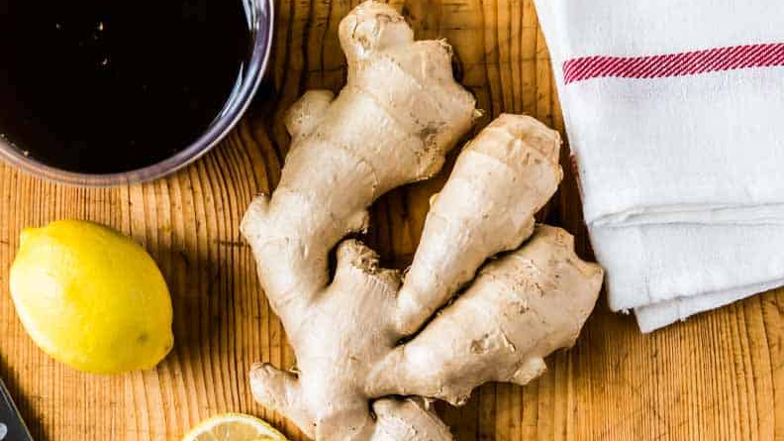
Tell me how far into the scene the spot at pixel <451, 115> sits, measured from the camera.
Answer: 65.3cm.
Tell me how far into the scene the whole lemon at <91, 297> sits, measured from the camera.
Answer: 62.6cm.
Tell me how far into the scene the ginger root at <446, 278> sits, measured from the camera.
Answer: 64.8cm.
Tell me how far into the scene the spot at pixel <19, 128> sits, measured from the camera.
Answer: 63.9cm.
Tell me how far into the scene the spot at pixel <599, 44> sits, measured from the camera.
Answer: 65.4cm.
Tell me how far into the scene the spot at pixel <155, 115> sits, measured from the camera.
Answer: 63.6cm.
